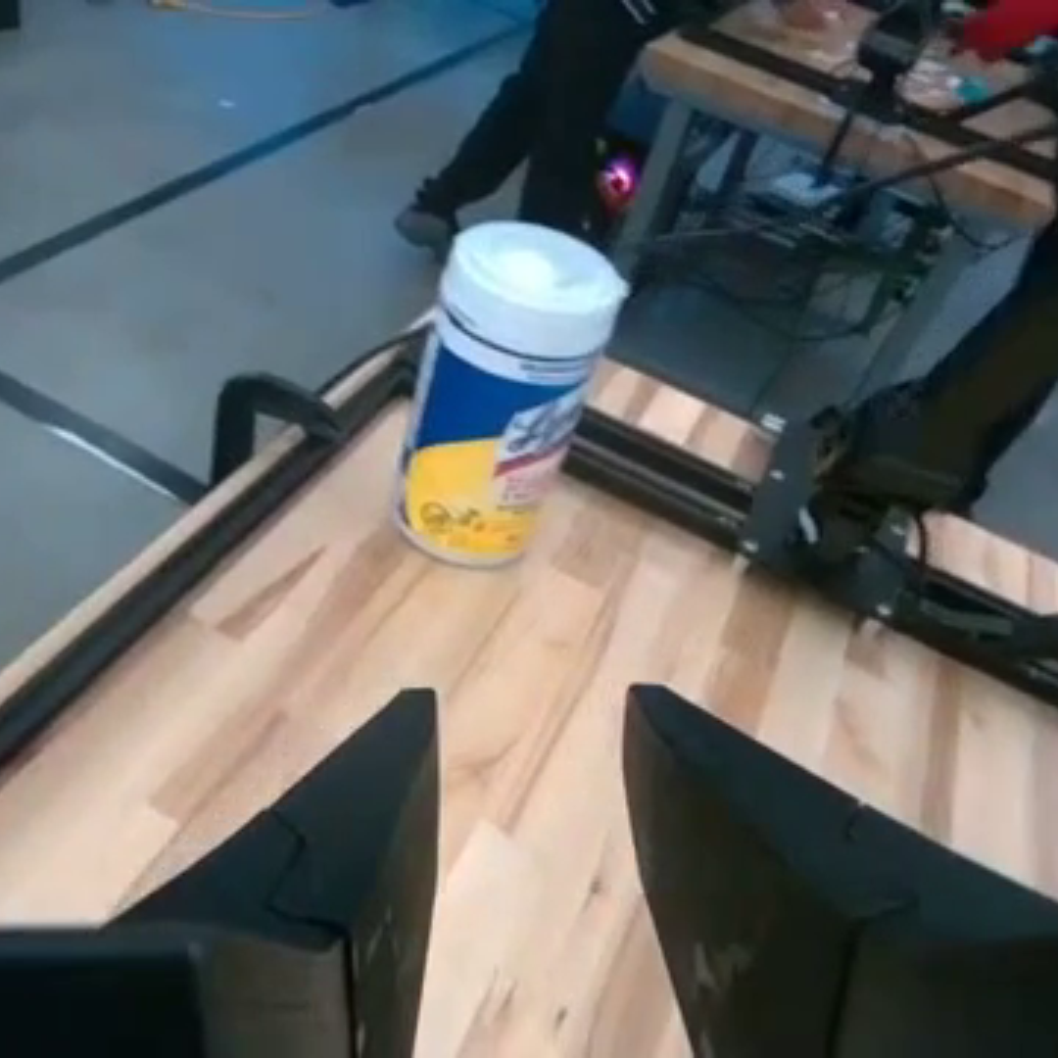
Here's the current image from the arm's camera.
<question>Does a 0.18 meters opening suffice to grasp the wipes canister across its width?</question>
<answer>Yep</answer>
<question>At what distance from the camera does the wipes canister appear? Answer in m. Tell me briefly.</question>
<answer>Roughly 0.547 meters from the viewpoint.</answer>
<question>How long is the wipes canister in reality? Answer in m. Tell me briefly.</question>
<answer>I'd guess 0.225 meters.</answer>
